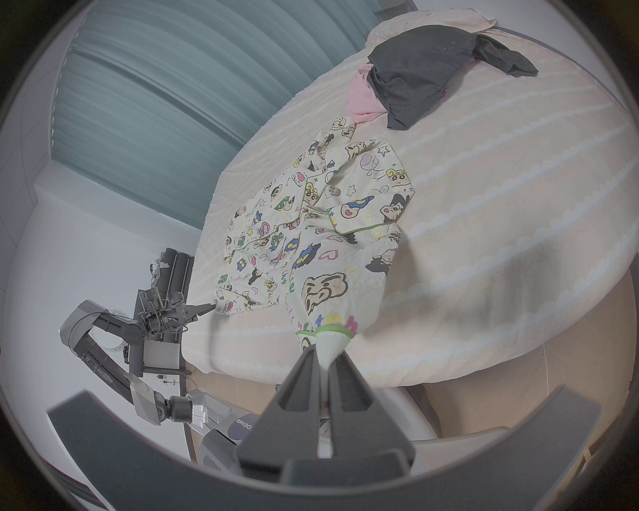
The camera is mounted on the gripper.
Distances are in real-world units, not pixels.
**Question:** Based on this photo, what's the distance between the spot at (345, 172) and the spot at (238, 133)? Tell me briefly.
**Answer:** They're about 1576 mm apart.

**Question:** How far is the spot at (270, 137) from where the picture was taken? Tell me briefly.
**Answer:** Close to 783 mm.

**Question:** Is the spot at (454, 189) nearer the camera than the spot at (457, 312), or is it the reverse? Tell me briefly.
**Answer:** The spot at (457, 312) is closer to the camera.

**Question:** Does the gap between the lens and the spot at (238, 133) exceed 800 mm?
**Answer:** yes

